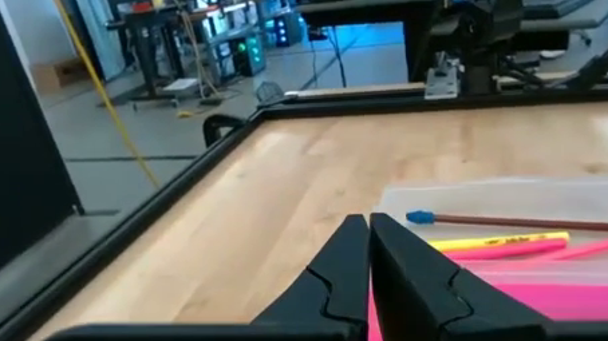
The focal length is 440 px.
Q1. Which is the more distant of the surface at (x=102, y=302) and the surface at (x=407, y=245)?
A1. the surface at (x=102, y=302)

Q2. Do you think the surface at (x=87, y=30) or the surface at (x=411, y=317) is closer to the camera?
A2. the surface at (x=411, y=317)

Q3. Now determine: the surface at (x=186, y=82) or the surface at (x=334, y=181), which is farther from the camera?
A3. the surface at (x=186, y=82)

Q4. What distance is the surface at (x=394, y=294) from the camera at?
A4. 3.1 in

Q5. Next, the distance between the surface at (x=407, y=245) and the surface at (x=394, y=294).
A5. 0.4 in

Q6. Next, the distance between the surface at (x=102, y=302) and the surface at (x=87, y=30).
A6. 165.3 in

